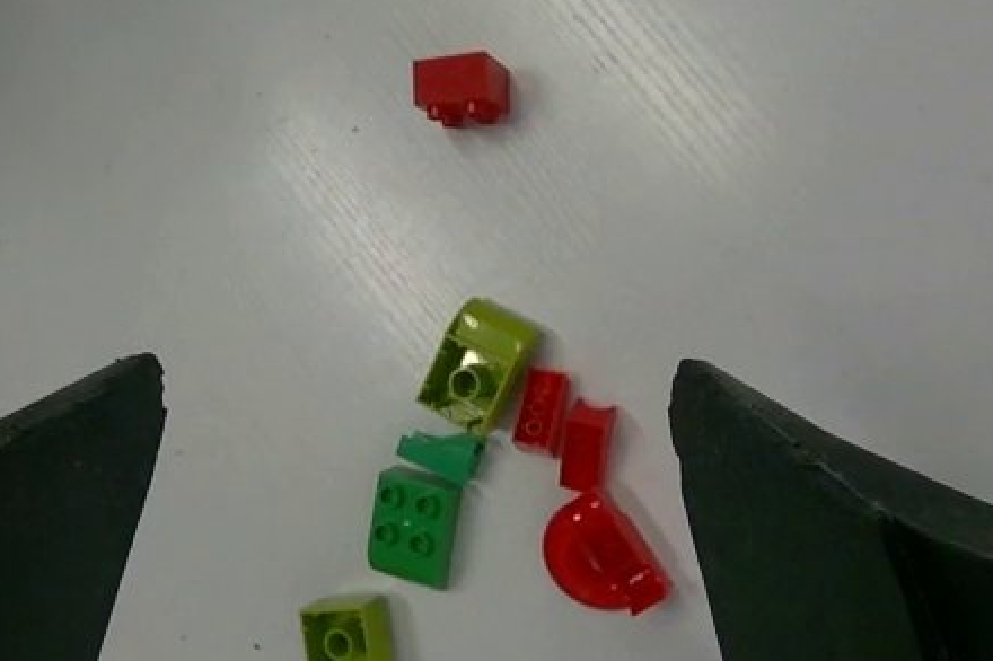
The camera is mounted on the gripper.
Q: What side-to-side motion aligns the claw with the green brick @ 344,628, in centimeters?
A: Roughly 3.7 cm to the left.
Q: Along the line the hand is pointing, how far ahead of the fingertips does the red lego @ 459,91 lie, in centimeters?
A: Approx. 19.9 cm.
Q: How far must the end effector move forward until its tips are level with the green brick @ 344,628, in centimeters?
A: Around 4.1 cm forward.
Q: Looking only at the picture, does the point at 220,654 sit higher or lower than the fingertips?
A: In the picture, the point at 220,654 appears lower than the fingertips.
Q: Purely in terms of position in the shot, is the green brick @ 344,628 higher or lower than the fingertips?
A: The green brick @ 344,628 is lower in the shot.
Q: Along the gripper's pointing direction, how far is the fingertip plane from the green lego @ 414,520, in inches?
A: Around 2.9 in to go.
